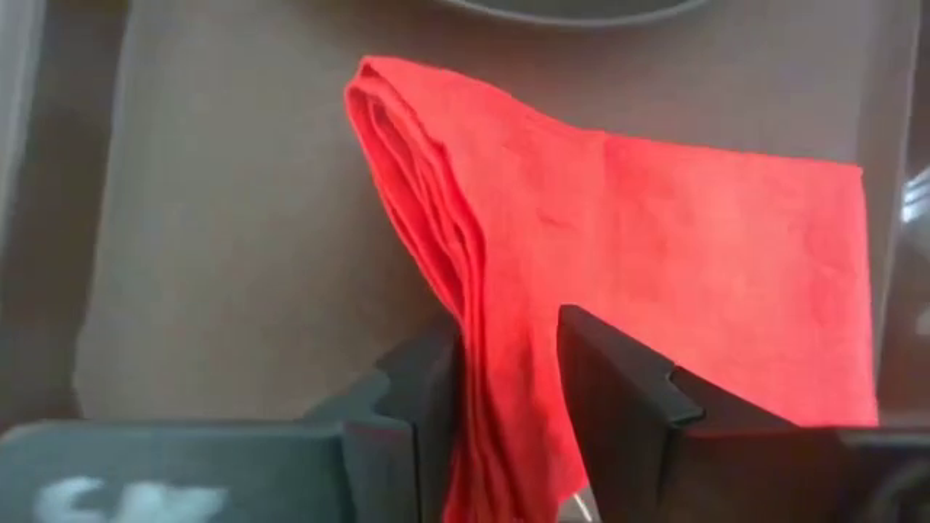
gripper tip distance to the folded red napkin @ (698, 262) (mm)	94
